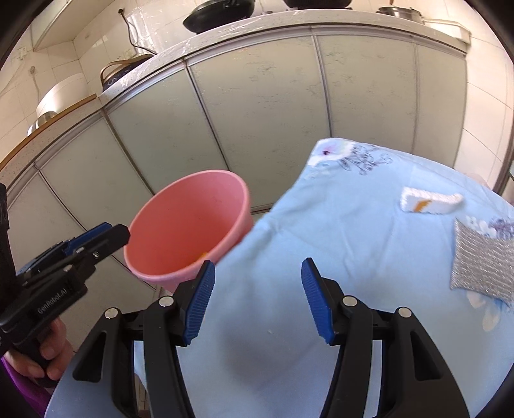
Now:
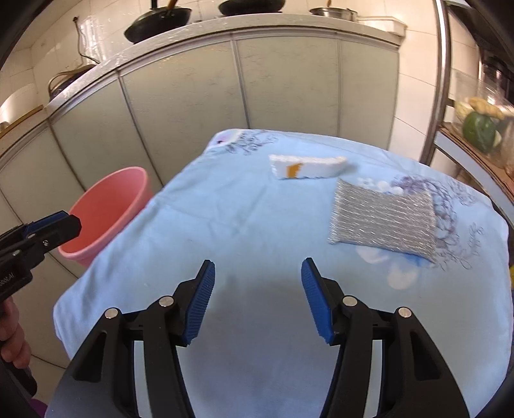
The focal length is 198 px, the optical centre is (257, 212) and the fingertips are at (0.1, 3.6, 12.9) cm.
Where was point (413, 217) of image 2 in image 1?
[505, 264]
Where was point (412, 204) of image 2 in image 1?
[504, 250]
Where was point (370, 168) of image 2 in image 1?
[475, 207]
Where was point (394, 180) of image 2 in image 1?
[491, 221]
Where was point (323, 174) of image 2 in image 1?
[442, 210]
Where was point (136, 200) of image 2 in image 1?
[239, 218]
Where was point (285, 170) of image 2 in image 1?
[414, 205]
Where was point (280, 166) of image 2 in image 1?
[411, 200]
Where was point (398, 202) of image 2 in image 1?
[496, 247]
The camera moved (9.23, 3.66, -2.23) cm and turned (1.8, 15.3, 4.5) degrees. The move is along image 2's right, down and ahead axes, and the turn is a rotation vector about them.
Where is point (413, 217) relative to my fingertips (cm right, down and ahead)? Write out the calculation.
In image 1: (505, 264)
Lens distortion: too large to triangulate
Depth ≈ 16.8 cm
Right of the camera ≈ 17.2 cm
Down from the camera ≈ 0.6 cm
From the fingertips = (right, down, depth) - fingertips = (17.2, 0.6, 16.8) - (0.1, 3.6, 12.9) = (17.1, -3.0, 3.9) cm
If I closed now, would that point be between the fingertips? no
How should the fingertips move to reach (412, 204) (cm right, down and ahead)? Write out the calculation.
In image 1: (504, 250)
Lens distortion: too large to triangulate
Depth ≈ 17.9 cm
Right of the camera ≈ 18.0 cm
Down from the camera ≈ -0.9 cm
From the fingertips = (right, down, depth) - fingertips = (18.0, -0.9, 17.9) - (0.1, 3.6, 12.9) = (17.9, -4.5, 5.0) cm
If I closed now, would that point be between the fingertips? no
